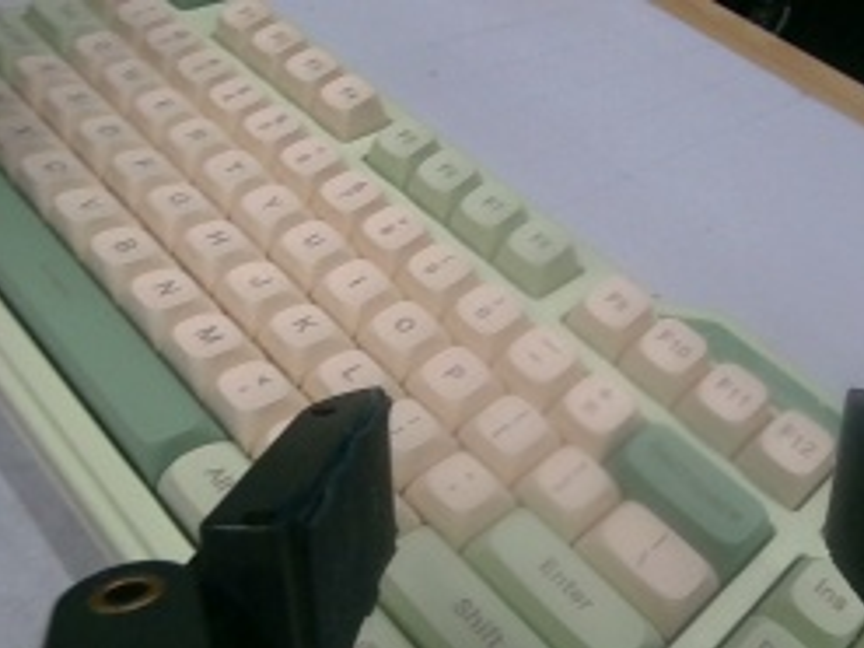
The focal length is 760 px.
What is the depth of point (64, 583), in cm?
16.1
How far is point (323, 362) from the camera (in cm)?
17.4
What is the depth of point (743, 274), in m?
0.281
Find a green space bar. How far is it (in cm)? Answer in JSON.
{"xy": [159, 425], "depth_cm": 15.7}
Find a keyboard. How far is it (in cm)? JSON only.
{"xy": [204, 243], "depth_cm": 19.2}
